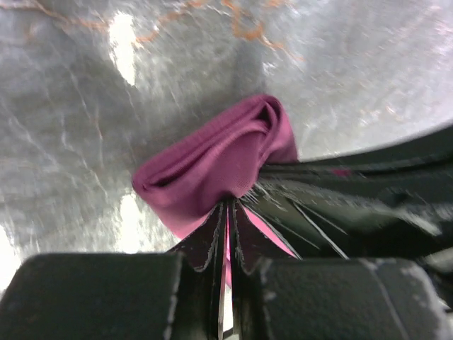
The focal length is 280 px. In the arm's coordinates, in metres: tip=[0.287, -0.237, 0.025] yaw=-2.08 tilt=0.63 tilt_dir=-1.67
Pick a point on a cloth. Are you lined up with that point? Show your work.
Cloth: pixel (214, 164)
Spot straight below the gripper: (211, 188)
Gap right in the picture ≈ -0.006 m
Gap up in the picture ≈ 0.030 m
Picture right, in the arm's axes = (cos(yaw), sin(yaw)) = (cos(-2.08), sin(-2.08)) = (-0.487, -0.873)
Picture up, in the arm's axes = (-sin(yaw), cos(yaw)) = (0.873, -0.487)
Move = gap right · picture right + gap up · picture up = -0.006 · (-0.487, -0.873) + 0.030 · (0.873, -0.487) = (0.029, -0.009) m
New position = tip + move = (0.287, -0.237) + (0.029, -0.009) = (0.316, -0.246) m
Length of the move = √(0.029² + (-0.009)²) = 0.030 m
Lined up (within 0.02 m)? 0.030 ≥ 0.02, so no
